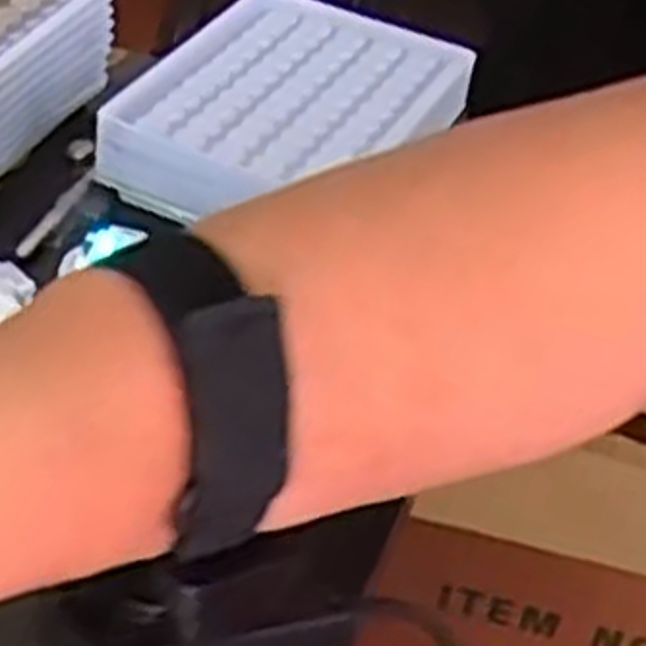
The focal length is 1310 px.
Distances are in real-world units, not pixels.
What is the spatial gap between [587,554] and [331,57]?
0.246 meters

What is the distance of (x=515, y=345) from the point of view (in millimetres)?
295

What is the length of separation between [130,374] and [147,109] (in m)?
0.231

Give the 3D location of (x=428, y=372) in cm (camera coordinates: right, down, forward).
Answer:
(2.2, 1.1, 28.6)

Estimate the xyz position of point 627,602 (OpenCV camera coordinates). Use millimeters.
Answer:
(135, 125, 605)

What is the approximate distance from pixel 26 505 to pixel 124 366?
0.108ft

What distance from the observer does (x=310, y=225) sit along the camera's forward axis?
0.289 metres

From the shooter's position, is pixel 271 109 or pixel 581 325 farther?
pixel 271 109

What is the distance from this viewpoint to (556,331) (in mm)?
299

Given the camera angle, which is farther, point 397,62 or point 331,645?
point 397,62

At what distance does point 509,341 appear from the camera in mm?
294

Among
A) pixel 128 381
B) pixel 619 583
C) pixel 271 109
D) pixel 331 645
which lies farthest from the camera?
pixel 619 583

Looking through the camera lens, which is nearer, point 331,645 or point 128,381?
point 128,381

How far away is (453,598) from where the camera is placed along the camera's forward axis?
627 millimetres

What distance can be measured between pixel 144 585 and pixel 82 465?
50 millimetres

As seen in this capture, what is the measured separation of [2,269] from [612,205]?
0.721ft

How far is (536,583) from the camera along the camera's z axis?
24.01 inches

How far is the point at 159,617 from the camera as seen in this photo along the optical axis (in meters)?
0.285

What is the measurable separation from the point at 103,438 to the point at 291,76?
0.285 m

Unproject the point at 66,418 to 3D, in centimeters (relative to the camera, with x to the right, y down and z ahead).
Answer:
(-4.9, 1.8, 24.7)

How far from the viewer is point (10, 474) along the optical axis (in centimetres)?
24.0

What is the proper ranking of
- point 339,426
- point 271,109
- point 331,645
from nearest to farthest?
point 339,426, point 331,645, point 271,109

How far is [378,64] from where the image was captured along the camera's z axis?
51.3 cm
